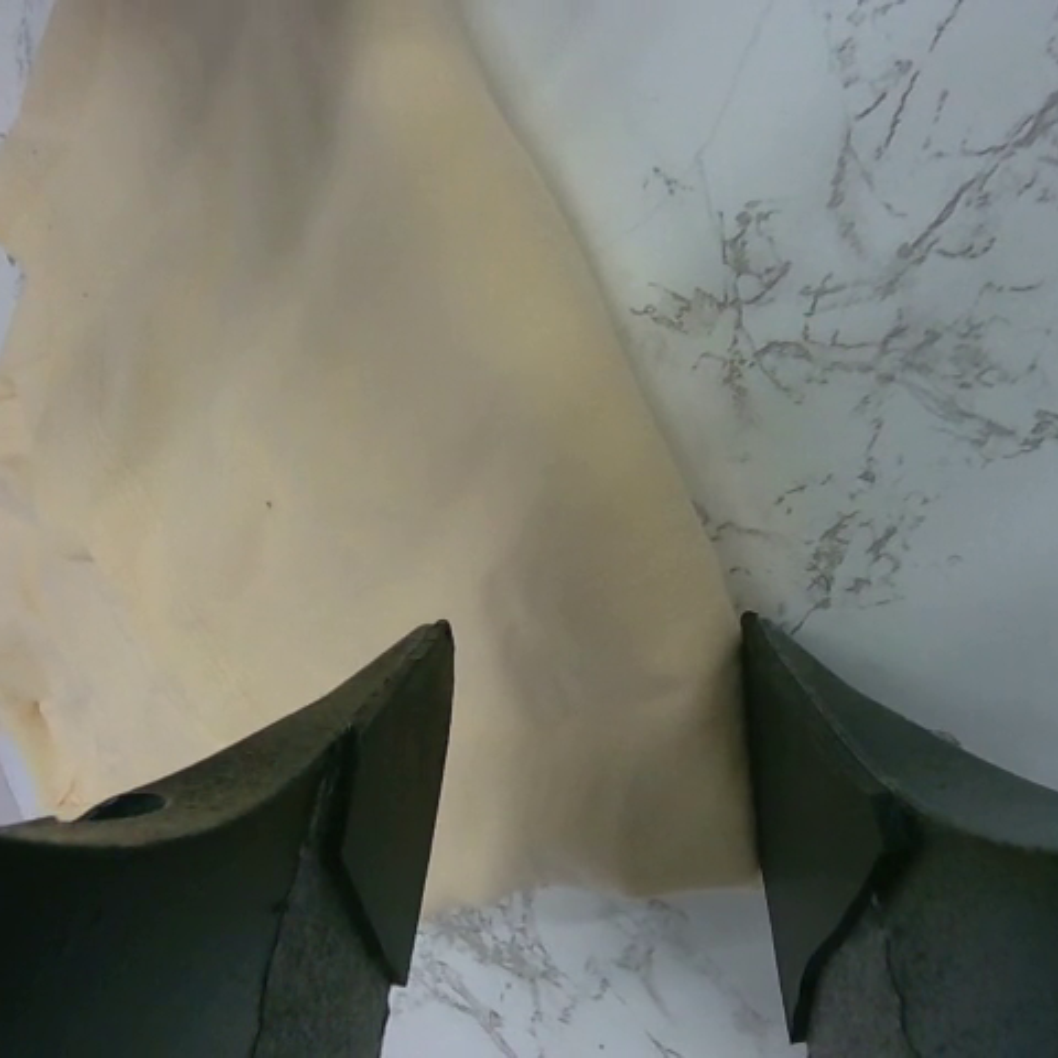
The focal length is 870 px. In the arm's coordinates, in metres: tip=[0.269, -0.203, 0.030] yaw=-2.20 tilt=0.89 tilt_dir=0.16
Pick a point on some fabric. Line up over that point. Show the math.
Fabric: pixel (314, 406)
Where the gripper would land: (645, 615)
Gap right in the picture ≈ -0.098 m
Gap up in the picture ≈ 0.030 m
Picture right, in the arm's axes = (cos(yaw), sin(yaw)) = (cos(-2.20), sin(-2.20)) = (-0.589, -0.808)
Picture up, in the arm's axes = (-sin(yaw), cos(yaw)) = (0.808, -0.589)
Move = gap right · picture right + gap up · picture up = -0.098 · (-0.589, -0.808) + 0.030 · (0.808, -0.589) = (0.082, 0.062) m
Goal = tip + move = (0.269, -0.203) + (0.082, 0.062) = (0.351, -0.141) m
Distance to move = √(0.082² + 0.062²) = 0.103 m
Lined up before moving (within 0.02 m)? 0.103 ≥ 0.02, so no
